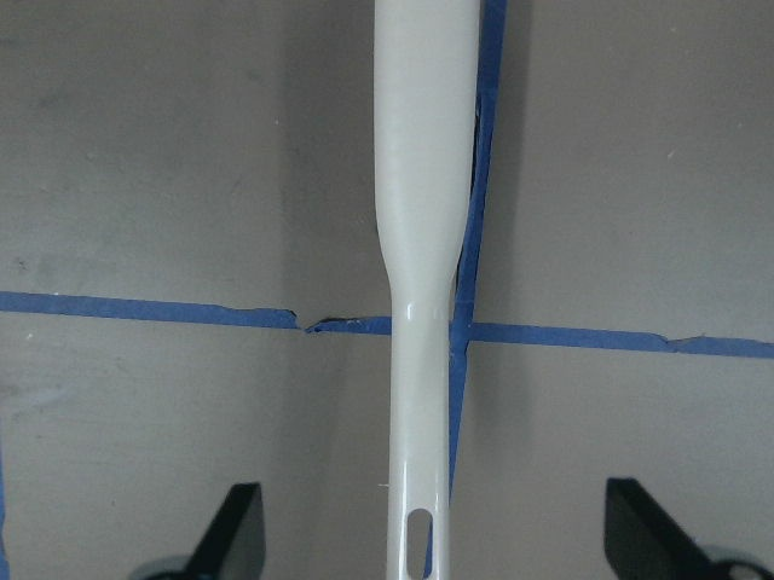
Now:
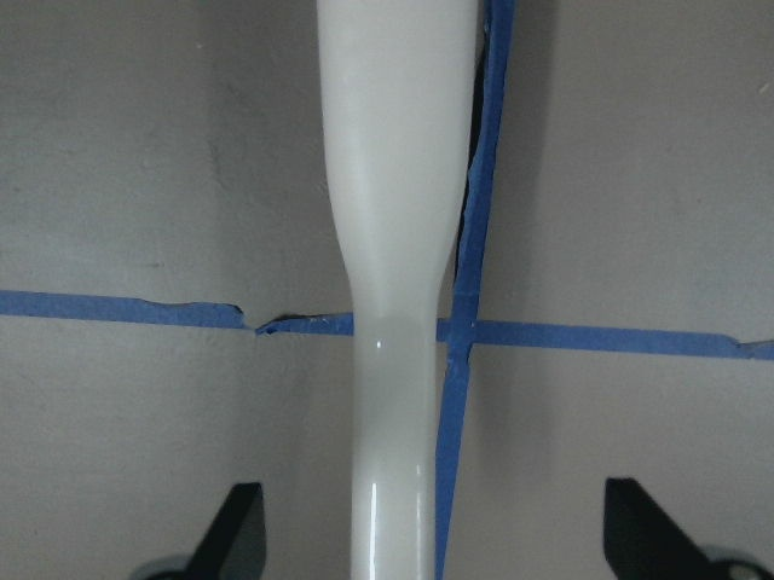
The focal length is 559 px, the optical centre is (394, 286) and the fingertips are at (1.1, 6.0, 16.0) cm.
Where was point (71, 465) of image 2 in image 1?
[150, 442]
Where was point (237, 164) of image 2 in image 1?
[299, 205]
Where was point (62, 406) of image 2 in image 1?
[148, 392]
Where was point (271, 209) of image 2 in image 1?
[322, 238]
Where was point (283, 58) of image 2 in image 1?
[337, 130]
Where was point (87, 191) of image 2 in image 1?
[185, 224]
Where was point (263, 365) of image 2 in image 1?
[309, 358]
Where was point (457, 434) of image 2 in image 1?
[458, 415]
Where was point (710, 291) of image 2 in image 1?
[643, 300]
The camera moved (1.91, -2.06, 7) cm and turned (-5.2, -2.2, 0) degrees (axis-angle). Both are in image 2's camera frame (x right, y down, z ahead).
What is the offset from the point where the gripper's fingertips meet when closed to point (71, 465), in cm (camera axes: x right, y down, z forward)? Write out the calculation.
Match in image 1: (150, 442)
Lens distortion: small
With the camera's turn undone = (150, 442) rotated by (5.2, 2.2, 0) degrees = (180, 387)
Shift in x = 180 - 71 = 109 px
Pixels from centre = 180 - 394 = -214 px
Depth = (focal length × move right - pixels from centre × move ahead) / shift = (559 × 1.91 - (-214) × 7) / 109 = (1067.69 - (-1498)) / 109 = 2565.69 / 109 = 23.5 cm
Right of the camera = (x - centre x) × depth / focal length = (71 - 394) × 23.5 / 559 = -13.6 cm
Down from the camera = (y - centre y) × depth / focal length = (465 - 286) × 23.5 / 559 = 7.5 cm
From the fingertips = (right, down, depth) - fingertips = (-13.6, 7.5, 23.5) - (1.1, 6.0, 16.0) = (-14.7, 1.5, 7.5) cm
If I closed now, would that point be between the fingertips? no
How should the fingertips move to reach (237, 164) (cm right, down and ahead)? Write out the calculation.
Match in image 1: (299, 205)
Lens distortion: small
With the camera's turn undone = (299, 205) rotated by (5.2, 2.2, 0) degrees = (320, 153)
Shift in x = 320 - 237 = 83 px
Pixels from centre = 320 - 394 = -74 px
Depth = (focal length × move right - pixels from centre × move ahead) / shift = (559 × 1.91 - (-74) × 7) / 83 = (1067.69 - (-518)) / 83 = 1585.69 / 83 = 19.1 cm
Right of the camera = (x - centre x) × depth / focal length = (237 - 394) × 19.1 / 559 = -5.4 cm
Down from the camera = (y - centre y) × depth / focal length = (164 - 286) × 19.1 / 559 = -4.2 cm
From the fingertips = (right, down, depth) - fingertips = (-5.4, -4.2, 19.1) - (1.1, 6.0, 16.0) = (-6.5, -10.2, 3.1) cm
If I closed now, would that point be between the fingertips? no
